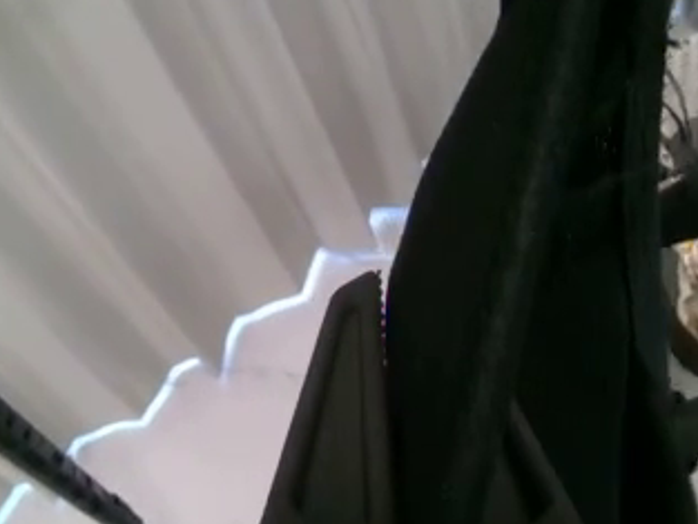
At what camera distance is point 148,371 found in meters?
1.40

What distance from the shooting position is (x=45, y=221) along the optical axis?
3.749 feet

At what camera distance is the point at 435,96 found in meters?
1.51

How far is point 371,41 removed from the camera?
133.9 centimetres

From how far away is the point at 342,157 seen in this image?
1.42m

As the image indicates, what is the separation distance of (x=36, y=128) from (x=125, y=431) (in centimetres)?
65.0

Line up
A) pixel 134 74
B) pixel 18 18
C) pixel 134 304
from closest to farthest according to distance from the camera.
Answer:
pixel 18 18
pixel 134 74
pixel 134 304

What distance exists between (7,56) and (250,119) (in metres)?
0.42

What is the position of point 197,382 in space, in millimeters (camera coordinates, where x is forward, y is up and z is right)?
(1465, -248, -311)

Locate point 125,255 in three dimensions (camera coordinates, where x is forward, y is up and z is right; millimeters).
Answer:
(1235, 10, -382)

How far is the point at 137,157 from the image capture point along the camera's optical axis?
119.5cm

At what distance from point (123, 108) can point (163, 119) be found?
0.07 meters

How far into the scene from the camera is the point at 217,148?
1258 millimetres

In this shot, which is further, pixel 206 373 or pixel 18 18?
pixel 206 373

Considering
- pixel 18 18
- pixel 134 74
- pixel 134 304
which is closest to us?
pixel 18 18

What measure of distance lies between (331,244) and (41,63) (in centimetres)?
69.6

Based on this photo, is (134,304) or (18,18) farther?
(134,304)

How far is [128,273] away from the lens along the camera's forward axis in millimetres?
1255

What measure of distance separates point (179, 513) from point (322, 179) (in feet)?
2.25

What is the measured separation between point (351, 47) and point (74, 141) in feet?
1.69

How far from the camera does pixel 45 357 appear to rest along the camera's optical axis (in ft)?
4.10

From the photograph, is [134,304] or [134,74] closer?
[134,74]

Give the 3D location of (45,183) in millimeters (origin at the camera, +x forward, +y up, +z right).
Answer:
(1110, 119, -466)
